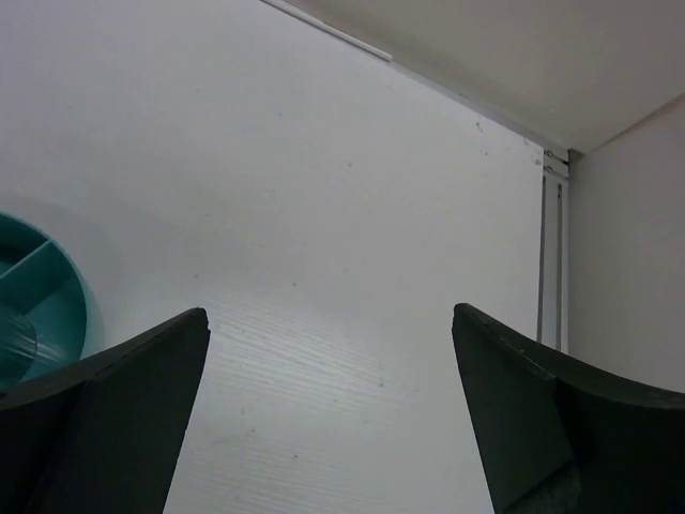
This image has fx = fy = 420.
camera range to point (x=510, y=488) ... 98 millimeters.
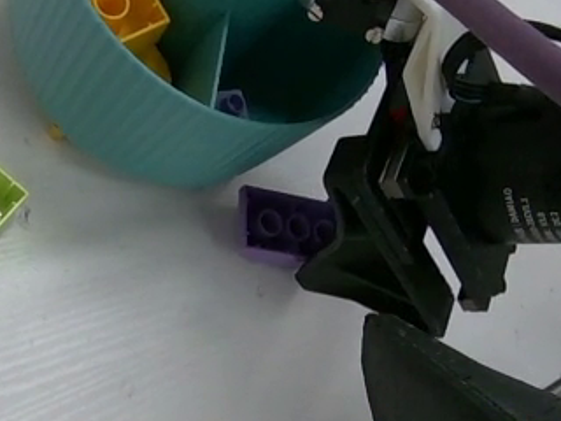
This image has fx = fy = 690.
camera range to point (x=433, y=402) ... 112 millimeters.
